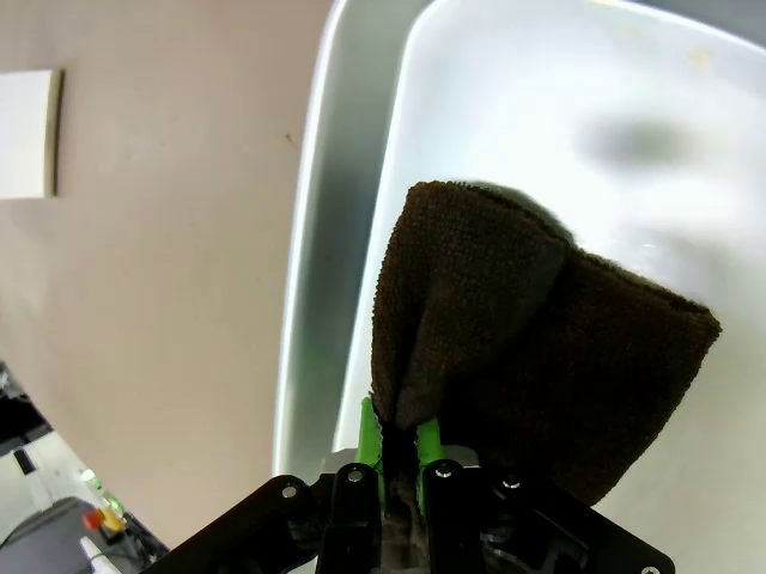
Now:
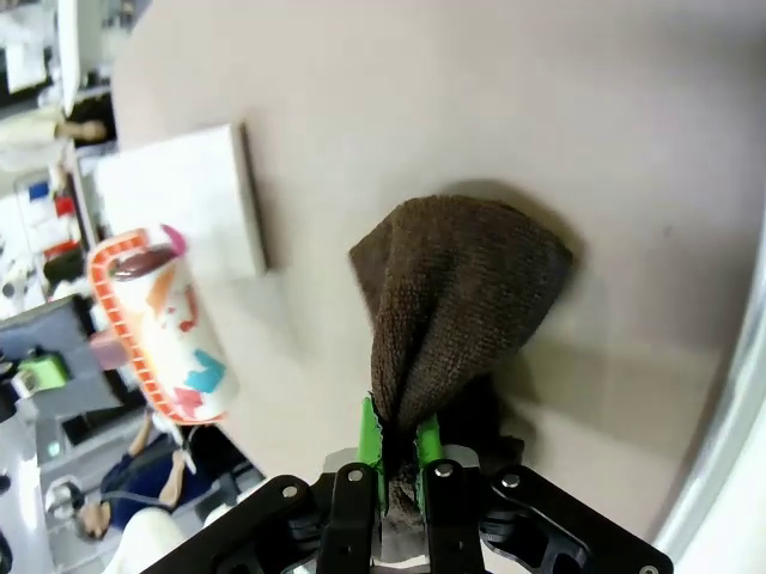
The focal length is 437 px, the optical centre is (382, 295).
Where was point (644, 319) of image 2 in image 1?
[272, 206]
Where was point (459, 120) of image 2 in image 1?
[186, 65]
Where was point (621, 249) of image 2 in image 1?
[260, 152]
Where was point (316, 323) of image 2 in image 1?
[80, 238]
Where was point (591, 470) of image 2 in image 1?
[248, 351]
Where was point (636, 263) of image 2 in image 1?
[268, 162]
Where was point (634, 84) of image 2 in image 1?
[286, 36]
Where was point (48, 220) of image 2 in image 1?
out of view
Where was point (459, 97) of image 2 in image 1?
[190, 49]
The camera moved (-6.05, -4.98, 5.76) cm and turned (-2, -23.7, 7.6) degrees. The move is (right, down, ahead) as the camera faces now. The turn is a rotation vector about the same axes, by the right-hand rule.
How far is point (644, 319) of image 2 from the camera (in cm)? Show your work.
Same point in image 1: (272, 206)
Lens distortion: too large to triangulate
Depth ≈ 12.3 cm
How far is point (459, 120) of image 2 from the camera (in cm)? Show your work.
Same point in image 1: (186, 65)
Lens distortion: too large to triangulate
Depth ≈ 15.0 cm
